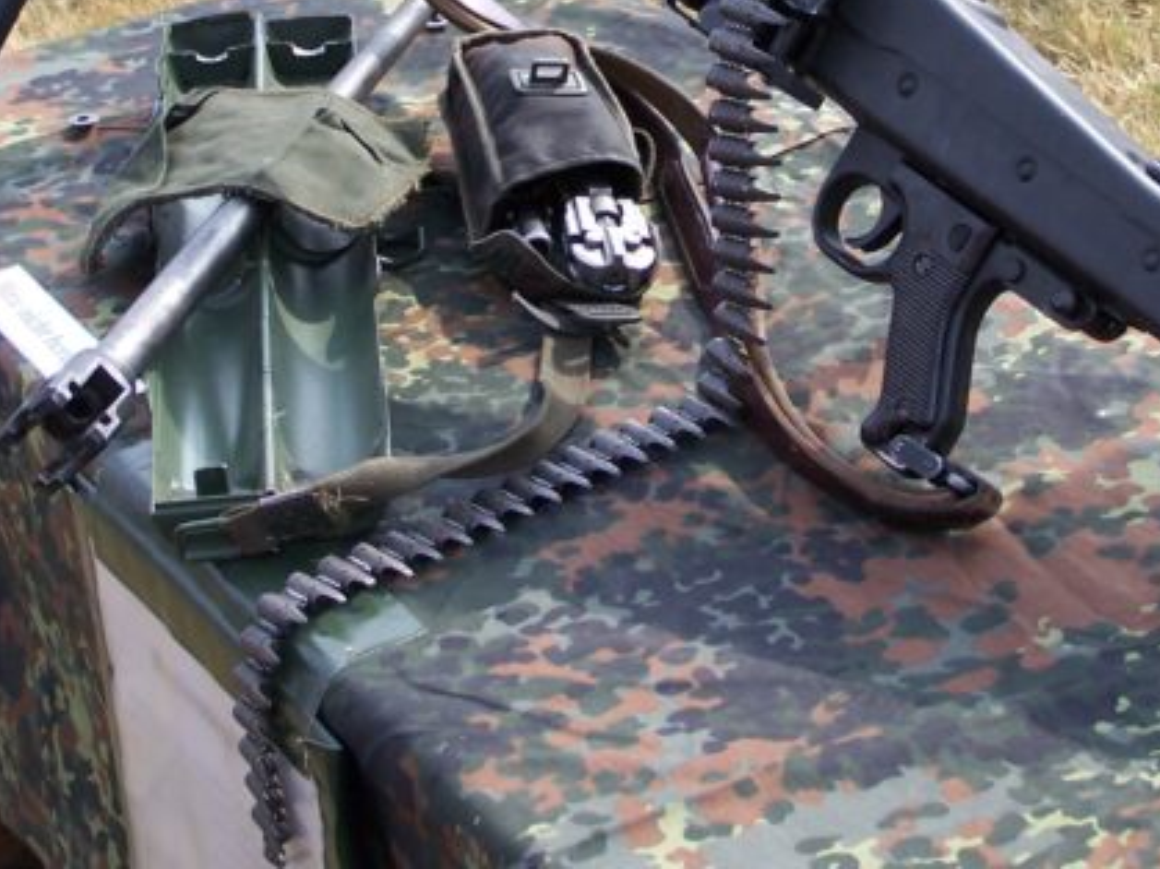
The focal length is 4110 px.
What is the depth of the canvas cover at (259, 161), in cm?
217.2
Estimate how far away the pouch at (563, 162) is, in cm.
223.2
